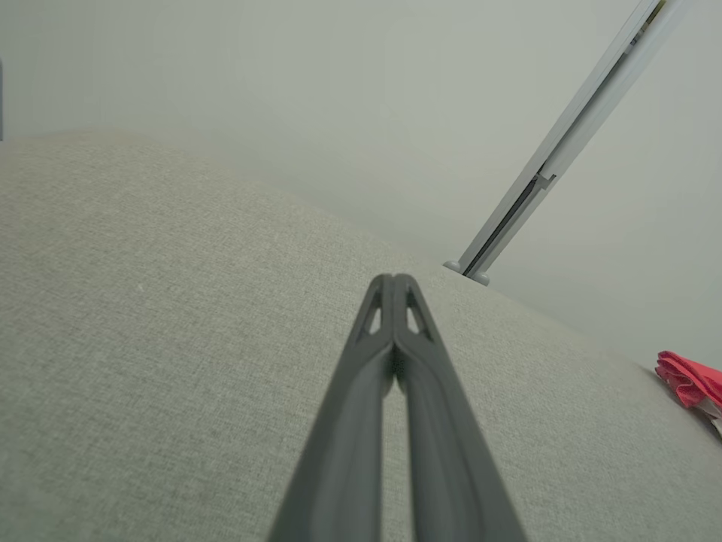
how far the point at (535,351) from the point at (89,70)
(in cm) 89.3 cm.
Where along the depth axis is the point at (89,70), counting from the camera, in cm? 70.6 cm.
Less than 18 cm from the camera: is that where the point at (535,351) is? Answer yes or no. No.
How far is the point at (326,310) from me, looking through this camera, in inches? 11.9 in.
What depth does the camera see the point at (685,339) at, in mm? 873 mm.
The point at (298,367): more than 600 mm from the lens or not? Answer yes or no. No.
